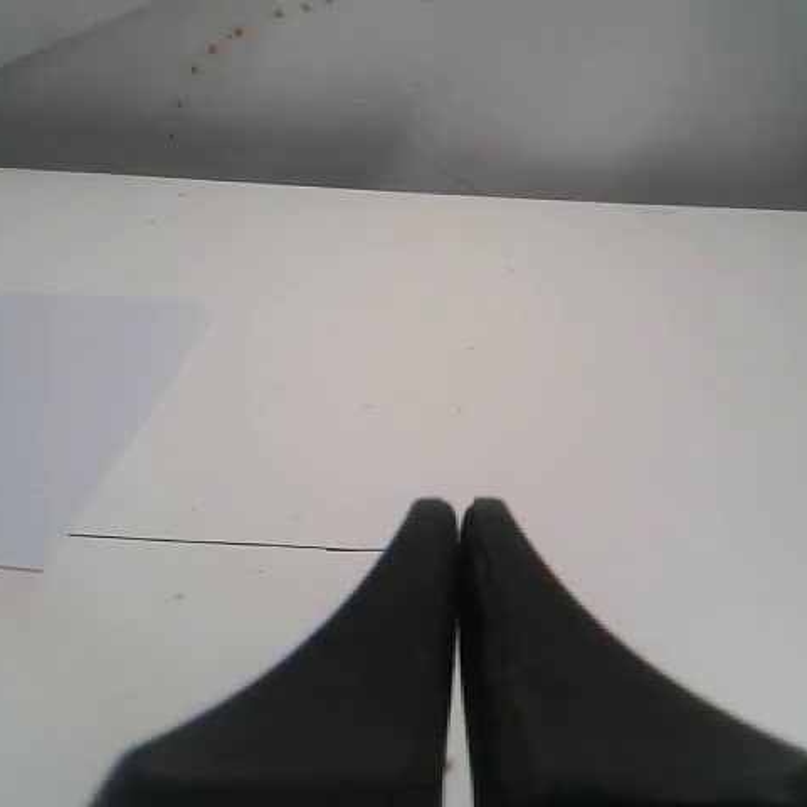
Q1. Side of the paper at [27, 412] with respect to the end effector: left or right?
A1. left

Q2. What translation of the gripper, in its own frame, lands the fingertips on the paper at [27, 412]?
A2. left 20.7 cm, down 9.3 cm, forward 28.6 cm

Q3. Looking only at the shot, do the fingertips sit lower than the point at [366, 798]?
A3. no

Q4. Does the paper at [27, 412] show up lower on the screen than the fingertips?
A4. no

